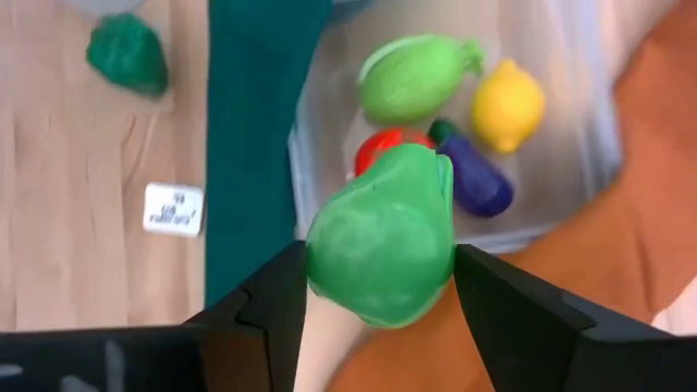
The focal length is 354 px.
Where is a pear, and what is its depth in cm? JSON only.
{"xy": [381, 236], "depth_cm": 10.0}
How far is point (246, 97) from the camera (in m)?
0.203
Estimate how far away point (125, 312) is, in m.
0.272
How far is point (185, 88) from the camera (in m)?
0.278
